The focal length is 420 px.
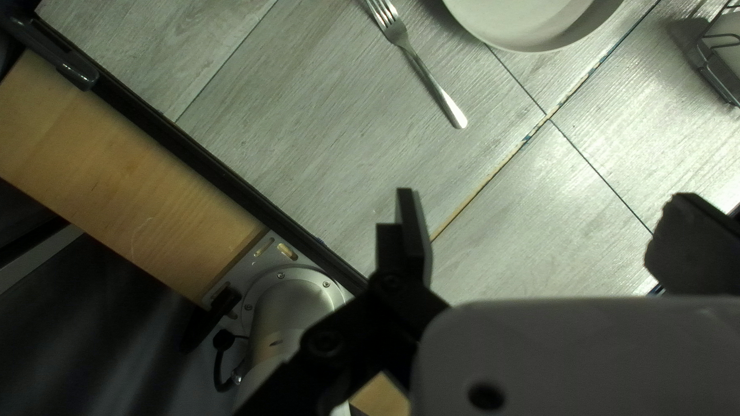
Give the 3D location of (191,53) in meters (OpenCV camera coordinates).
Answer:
(-0.179, -0.157, 0.422)

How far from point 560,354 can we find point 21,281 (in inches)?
29.29

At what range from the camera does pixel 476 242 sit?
1.740 ft

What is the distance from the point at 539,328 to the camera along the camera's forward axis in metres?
0.07

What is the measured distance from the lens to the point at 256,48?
1.409 ft

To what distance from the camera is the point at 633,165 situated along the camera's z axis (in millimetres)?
532

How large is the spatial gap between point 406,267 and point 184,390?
76.2cm

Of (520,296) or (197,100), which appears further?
(520,296)

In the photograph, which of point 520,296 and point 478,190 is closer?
point 478,190

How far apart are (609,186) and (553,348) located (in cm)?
54.4

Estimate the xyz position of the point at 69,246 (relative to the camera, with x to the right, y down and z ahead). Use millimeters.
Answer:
(-509, 66, 709)

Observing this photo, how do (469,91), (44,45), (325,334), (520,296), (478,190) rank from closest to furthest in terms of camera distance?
(325,334) → (44,45) → (469,91) → (478,190) → (520,296)

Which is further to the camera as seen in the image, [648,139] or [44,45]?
[648,139]

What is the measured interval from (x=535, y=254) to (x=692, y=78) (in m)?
0.29

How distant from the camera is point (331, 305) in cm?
46.1

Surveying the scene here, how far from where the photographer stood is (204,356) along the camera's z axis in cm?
82.4

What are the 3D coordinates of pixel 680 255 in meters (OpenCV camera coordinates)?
(0.102, 0.016, 0.136)

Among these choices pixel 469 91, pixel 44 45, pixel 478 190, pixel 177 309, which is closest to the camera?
pixel 44 45

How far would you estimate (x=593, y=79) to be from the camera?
0.49m

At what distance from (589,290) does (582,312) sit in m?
0.57

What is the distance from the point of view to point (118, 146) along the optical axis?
439 mm

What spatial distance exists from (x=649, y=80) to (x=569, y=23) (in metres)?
0.13

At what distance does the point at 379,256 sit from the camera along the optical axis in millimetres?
122
